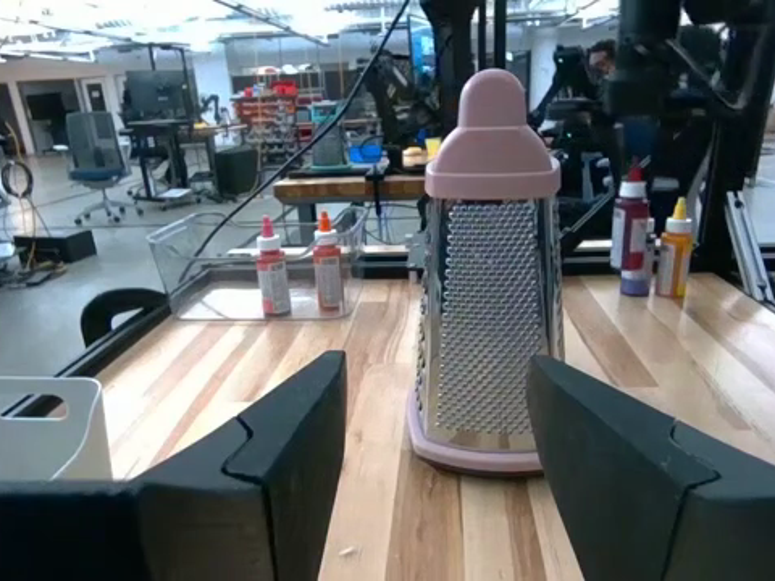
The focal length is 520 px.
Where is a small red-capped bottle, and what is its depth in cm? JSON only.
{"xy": [272, 271], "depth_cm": 63.8}
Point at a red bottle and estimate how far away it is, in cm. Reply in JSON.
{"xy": [632, 215], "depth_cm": 61.3}
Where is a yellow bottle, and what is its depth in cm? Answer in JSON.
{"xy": [677, 236], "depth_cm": 62.2}
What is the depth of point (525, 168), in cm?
30.6
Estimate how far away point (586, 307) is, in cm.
63.4
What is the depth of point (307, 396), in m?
0.083
